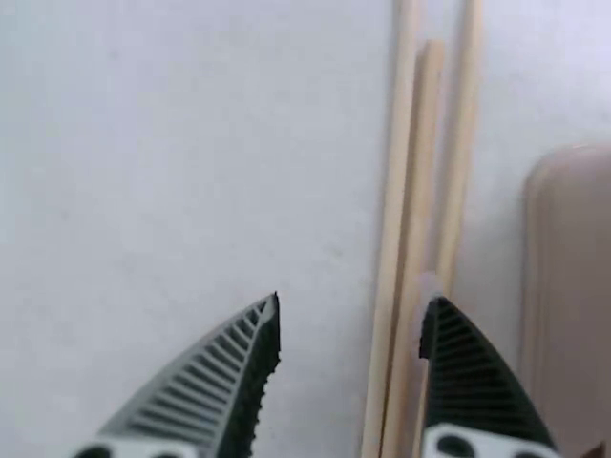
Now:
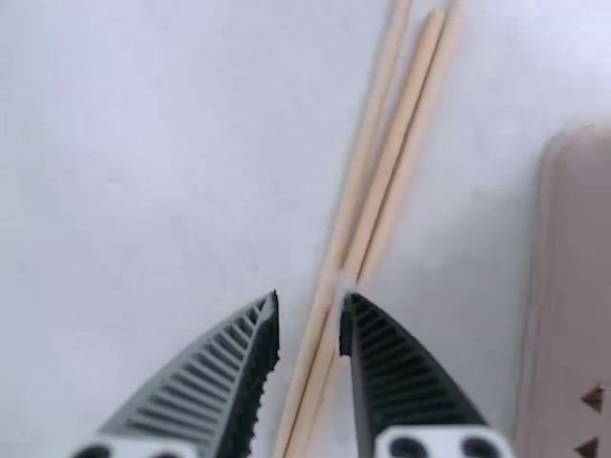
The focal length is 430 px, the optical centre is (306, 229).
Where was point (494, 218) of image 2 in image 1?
[481, 251]
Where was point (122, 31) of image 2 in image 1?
[76, 72]
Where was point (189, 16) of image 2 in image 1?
[146, 53]
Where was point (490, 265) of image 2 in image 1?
[480, 302]
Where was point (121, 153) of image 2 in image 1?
[80, 200]
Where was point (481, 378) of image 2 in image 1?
hidden
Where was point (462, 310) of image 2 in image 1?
hidden
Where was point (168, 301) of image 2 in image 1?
[135, 356]
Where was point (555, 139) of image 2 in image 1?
[542, 163]
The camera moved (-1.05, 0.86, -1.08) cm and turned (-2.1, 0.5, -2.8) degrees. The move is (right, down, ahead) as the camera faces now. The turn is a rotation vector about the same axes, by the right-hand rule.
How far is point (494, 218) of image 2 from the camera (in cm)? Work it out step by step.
In image 1: (481, 251)
Lens distortion: small
With the camera's turn undone = (481, 251) rotated by (2.1, -0.5, 2.8) degrees = (475, 244)
Parallax in y = 244 - 218 = 26 px
Pixels from centre = 244 - 229 = 15 px
Depth = (focal length * move down - pixels from centre * move ahead) / parallax = (430 * 0.86 - 15 * (-1.08)) / 26 = (369.8 - (-16.2)) / 26 = 386 / 26 = 14.8 cm
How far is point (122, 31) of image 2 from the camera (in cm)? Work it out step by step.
In image 1: (76, 72)
Lens distortion: small
With the camera's turn undone = (76, 72) rotated by (2.1, -0.5, 2.8) degrees = (76, 42)
Parallax in x = 76 - 122 = -46 px
Pixels from centre = 76 - 306 = -230 px
Depth = (focal length * move right - pixels from centre * move ahead) / parallax = (430 * (-1.05) - (-230) * (-1.08)) / (-46) = (-451.5 - 248.4) / (-46) = -699.9 / (-46) = 15.2 cm
